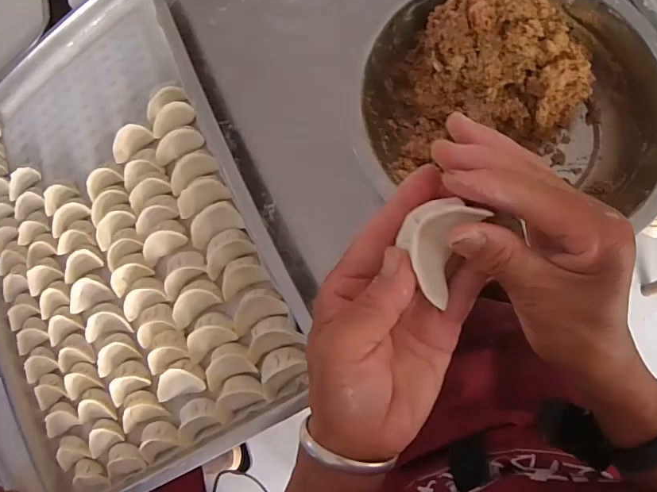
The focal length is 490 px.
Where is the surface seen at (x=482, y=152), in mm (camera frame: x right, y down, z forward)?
(73, -46, 225)

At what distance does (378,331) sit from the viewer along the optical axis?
0.748ft

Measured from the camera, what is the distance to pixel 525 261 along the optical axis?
211mm

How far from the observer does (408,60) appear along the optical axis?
43.4cm

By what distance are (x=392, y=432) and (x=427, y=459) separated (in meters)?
0.19

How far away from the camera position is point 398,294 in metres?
0.23

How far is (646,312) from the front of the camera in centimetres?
91.8

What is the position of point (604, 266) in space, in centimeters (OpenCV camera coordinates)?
(12.2, 0.9, 19.4)

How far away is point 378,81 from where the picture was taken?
0.41 meters

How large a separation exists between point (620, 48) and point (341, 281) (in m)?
0.35

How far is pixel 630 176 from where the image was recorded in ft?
1.20

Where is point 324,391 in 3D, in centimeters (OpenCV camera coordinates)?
(-0.3, 7.0, 23.1)

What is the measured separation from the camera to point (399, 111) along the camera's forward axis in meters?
0.44

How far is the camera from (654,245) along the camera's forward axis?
912 mm
